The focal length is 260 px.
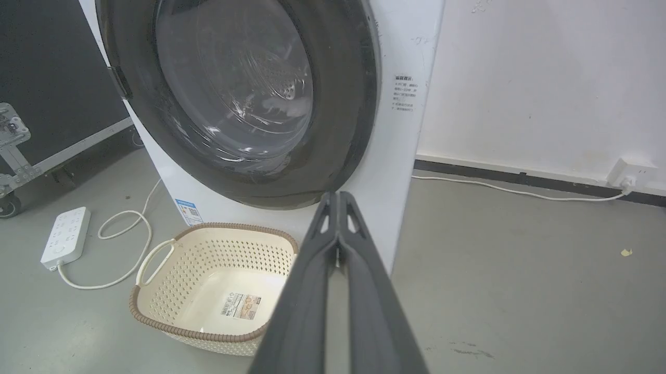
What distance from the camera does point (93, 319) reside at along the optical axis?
58.8 cm

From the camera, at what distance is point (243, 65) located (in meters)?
0.440

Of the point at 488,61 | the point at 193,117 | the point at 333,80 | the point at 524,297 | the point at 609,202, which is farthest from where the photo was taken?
the point at 609,202

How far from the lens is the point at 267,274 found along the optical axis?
65.4 cm

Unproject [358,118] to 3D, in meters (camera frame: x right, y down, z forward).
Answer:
(0.036, -0.087, 0.332)

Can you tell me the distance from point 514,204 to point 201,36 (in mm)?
990

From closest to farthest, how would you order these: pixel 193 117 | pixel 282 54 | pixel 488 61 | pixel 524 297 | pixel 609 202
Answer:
pixel 282 54 < pixel 193 117 < pixel 524 297 < pixel 488 61 < pixel 609 202

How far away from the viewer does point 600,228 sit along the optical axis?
2.428ft

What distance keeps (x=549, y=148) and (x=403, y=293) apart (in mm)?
693

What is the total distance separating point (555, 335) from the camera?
0.523 metres

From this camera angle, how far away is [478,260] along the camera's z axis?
68.5 cm

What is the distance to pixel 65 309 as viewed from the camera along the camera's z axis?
1.987 ft

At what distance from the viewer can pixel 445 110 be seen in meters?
0.859

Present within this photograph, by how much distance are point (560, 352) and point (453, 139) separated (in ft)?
2.148

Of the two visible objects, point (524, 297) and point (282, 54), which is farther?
point (524, 297)

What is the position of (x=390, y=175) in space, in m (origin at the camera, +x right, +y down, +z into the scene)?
(0.100, -0.015, 0.428)

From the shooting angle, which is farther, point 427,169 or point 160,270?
point 427,169

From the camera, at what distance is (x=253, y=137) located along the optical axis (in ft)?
1.737

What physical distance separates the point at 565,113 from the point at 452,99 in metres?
0.331

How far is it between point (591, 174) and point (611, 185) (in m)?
0.075

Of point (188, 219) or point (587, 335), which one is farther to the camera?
point (188, 219)

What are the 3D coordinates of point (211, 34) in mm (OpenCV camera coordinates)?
(-199, -253, 418)

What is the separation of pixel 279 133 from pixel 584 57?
844 millimetres
